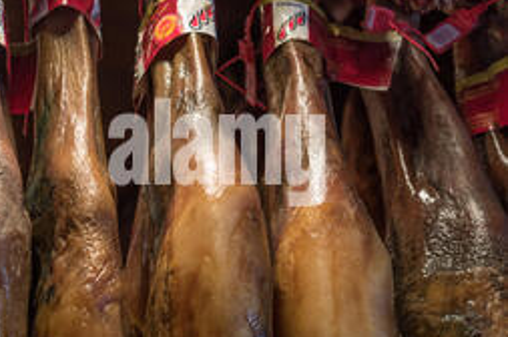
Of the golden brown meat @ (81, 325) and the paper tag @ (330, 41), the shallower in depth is the golden brown meat.
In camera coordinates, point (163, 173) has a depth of 106.5 centimeters.
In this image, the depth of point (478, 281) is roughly 108.1 centimeters.
